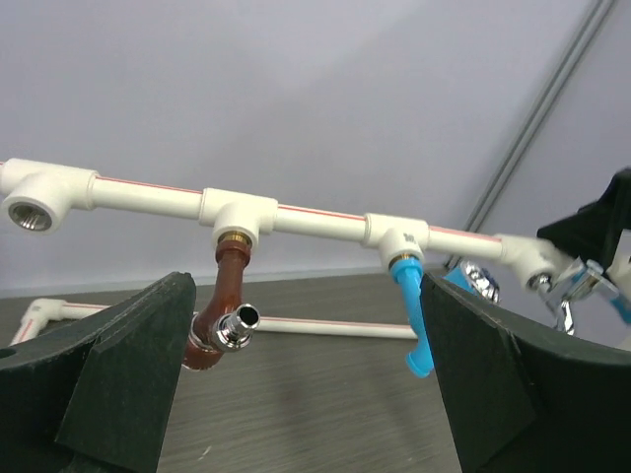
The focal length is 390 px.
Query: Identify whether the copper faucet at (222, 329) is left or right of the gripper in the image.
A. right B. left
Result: B
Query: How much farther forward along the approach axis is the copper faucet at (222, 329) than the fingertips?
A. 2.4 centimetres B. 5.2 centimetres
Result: A
